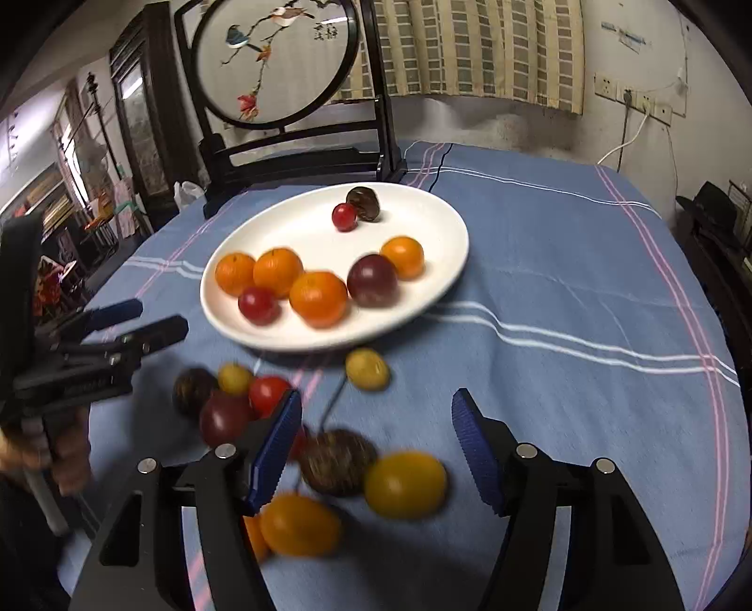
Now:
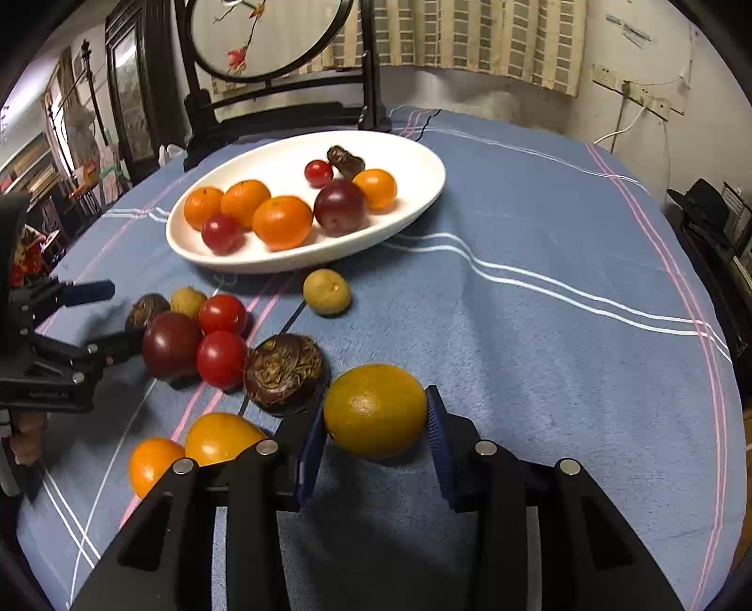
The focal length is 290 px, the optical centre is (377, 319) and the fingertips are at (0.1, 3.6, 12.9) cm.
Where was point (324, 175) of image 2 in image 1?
[350, 219]
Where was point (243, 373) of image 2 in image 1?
[301, 453]
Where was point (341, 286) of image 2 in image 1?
[381, 367]
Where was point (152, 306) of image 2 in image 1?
[200, 382]
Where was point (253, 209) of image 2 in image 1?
[288, 282]
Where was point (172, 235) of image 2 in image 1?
[207, 304]
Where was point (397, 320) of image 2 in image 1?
[433, 394]
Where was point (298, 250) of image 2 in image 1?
[337, 332]
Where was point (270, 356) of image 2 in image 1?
[327, 449]
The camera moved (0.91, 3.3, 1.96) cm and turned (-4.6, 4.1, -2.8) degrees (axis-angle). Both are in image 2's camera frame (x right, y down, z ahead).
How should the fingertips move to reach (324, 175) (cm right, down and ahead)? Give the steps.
Match in image 1: (350, 219)
Lens distortion: too large to triangulate
Estimated depth: about 24.7 cm
Right of the camera: about -5.0 cm
Down from the camera: about -13.7 cm
Offset = (right, down, depth) - fingertips = (-5.0, -13.7, 24.7) - (0.1, 3.6, 12.9) = (-5.1, -17.3, 11.8) cm
Between the fingers? no
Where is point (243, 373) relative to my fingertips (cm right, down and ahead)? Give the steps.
Match in image 1: (301, 453)
Lens distortion: too large to triangulate
Estimated depth: about 12.9 cm
Right of the camera: about -6.5 cm
Down from the camera: about 2.6 cm
Offset = (right, down, depth) - fingertips = (-6.5, 2.6, 12.9) - (0.1, 3.6, 12.9) = (-6.6, -1.0, 0.0) cm
Between the fingers? no
